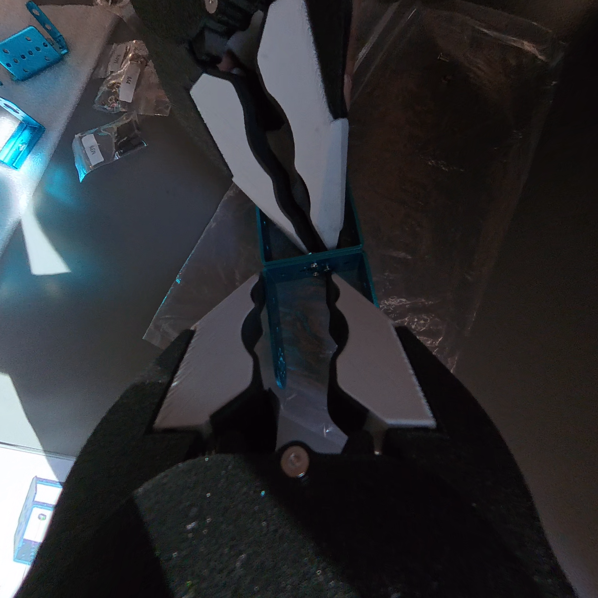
The camera sees the blue metal bracket assembly at pixel (x=343, y=260) at a depth of 13.9cm.
The z-distance from the camera to the small screws at pixel (x=315, y=267) is 14.2cm.
The depth offset of the white box at pixel (x=35, y=524) relative to the point at (x=462, y=458) is 8.6cm.
The depth of the point at (x=374, y=42) is 19.4cm.
Of the point at (x=148, y=334) and the point at (x=383, y=358), the more distant from the viewpoint is the point at (x=148, y=334).
The picture puts the point at (x=508, y=48) at a depth of 17.8cm.
Measured from the camera, the point at (x=357, y=219) is 13.7cm away.
